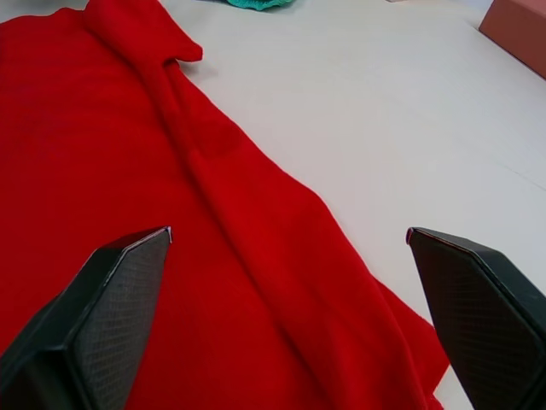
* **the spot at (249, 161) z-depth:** 0.21 meters
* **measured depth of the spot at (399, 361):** 0.13 meters
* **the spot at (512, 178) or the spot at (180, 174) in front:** The spot at (180, 174)
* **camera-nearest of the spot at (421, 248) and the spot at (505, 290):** The spot at (505, 290)
